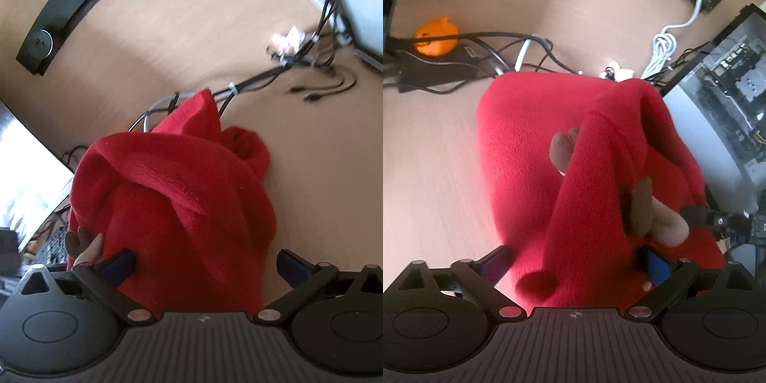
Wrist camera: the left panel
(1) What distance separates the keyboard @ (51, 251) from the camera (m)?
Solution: ~0.455 m
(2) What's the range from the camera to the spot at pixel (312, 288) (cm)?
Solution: ~6.4 cm
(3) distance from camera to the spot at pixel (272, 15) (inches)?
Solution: ~9.6 in
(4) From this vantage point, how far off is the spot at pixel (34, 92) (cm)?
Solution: ~37.3 cm
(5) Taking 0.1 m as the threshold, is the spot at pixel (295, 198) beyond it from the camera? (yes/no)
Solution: Yes
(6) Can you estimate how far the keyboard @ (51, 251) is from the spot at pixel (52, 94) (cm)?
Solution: ~36.3 cm
